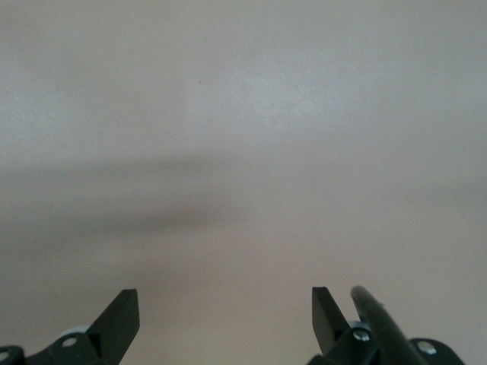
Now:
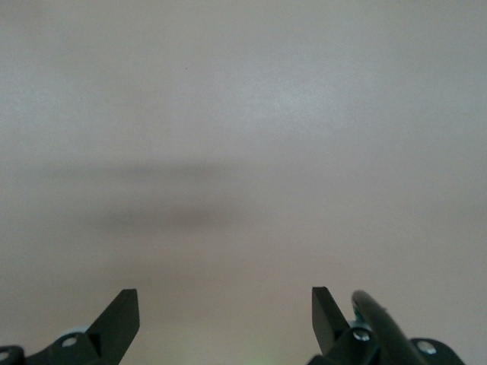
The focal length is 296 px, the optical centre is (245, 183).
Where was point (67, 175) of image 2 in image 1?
[78, 204]
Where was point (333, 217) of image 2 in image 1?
[363, 228]
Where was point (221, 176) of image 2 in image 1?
[242, 194]
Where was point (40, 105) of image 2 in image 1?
[44, 132]
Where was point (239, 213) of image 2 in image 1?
[264, 231]
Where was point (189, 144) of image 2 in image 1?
[206, 163]
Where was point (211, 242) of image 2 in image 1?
[236, 264]
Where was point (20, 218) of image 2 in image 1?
[31, 253]
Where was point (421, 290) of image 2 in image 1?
[458, 298]
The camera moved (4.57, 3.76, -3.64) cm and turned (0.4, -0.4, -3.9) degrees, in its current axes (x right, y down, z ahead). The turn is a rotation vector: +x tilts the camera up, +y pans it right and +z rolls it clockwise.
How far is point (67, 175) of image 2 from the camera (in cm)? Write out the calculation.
In image 1: (78, 204)
Lens distortion: small
Without the rotation = (78, 204) rotated by (-0.4, 0.4, 3.9) degrees = (80, 195)
Disparity in y = 195 − 175 = 20 px
Pixels from centre = 195 − 183 = 12 px
Depth = (focal length × move down − pixels from centre × move ahead) / disparity = (296 × 3.76 − 12 × (-3.64)) / 20 = (1112.96 − (-43.68)) / 20 = 1156.64 / 20 = 57.8 cm
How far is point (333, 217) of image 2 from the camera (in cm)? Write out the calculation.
In image 1: (363, 228)
Lens distortion: small
Without the rotation = (363, 228) rotated by (-0.4, 0.4, 3.9) degrees = (362, 238)
Disparity in x = 362 − 333 = 29 px
Pixels from centre = 362 − 245 = 117 px
Depth = (focal length × move right − pixels from centre × move ahead) / disparity = (296 × 4.57 − 117 × (-3.64)) / 29 = (1352.72 − (-425.88)) / 29 = 1778.6 / 29 = 61.3 cm
